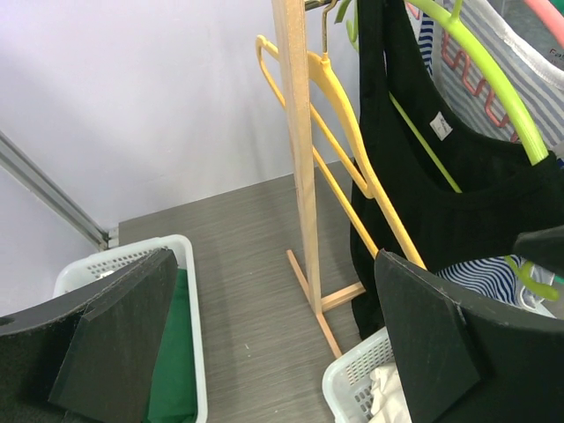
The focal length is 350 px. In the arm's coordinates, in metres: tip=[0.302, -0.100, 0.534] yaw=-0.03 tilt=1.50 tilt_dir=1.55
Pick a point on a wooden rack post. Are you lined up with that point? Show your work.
Wooden rack post: pixel (300, 159)
Going straight down, the gripper lands at: (314, 407)
Gap right in the image ≈ 0.011 m, ignoring height (the point only appears left of the landing spot because of the viewpoint)
Gap up in the image ≈ 0.134 m
Image right, in the arm's axes = (cos(yaw), sin(yaw)) = (cos(-0.03), sin(-0.03)) = (1.000, -0.030)
Image up, in the arm's axes = (-sin(yaw), cos(yaw)) = (0.030, 1.000)
Move = gap right · image right + gap up · image up = 0.011 · (1.000, -0.030) + 0.134 · (0.030, 1.000) = (0.015, 0.134) m
New position = tip + move = (0.302, -0.100) + (0.015, 0.134) = (0.317, 0.034) m
Distance to move = √(0.015² + 0.134²) = 0.135 m
Lined up (within 0.02 m)? 0.135 ≥ 0.02, so no
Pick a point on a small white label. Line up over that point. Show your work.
Small white label: pixel (441, 126)
Going straight down, the gripper lands at: (314, 407)
Gap right in the image ≈ 0.139 m
Gap up in the image ≈ 0.172 m
Image right, in the arm's axes = (cos(yaw), sin(yaw)) = (cos(-0.03), sin(-0.03)) = (1.000, -0.030)
Image up, in the arm's axes = (-sin(yaw), cos(yaw)) = (0.030, 1.000)
Move = gap right · image right + gap up · image up = 0.139 · (1.000, -0.030) + 0.172 · (0.030, 1.000) = (0.144, 0.168) m
New position = tip + move = (0.302, -0.100) + (0.144, 0.168) = (0.446, 0.068) m
Distance to move = √(0.144² + 0.168²) = 0.221 m
Lined up before moving (within 0.02 m)? 0.221 ≥ 0.02, so no
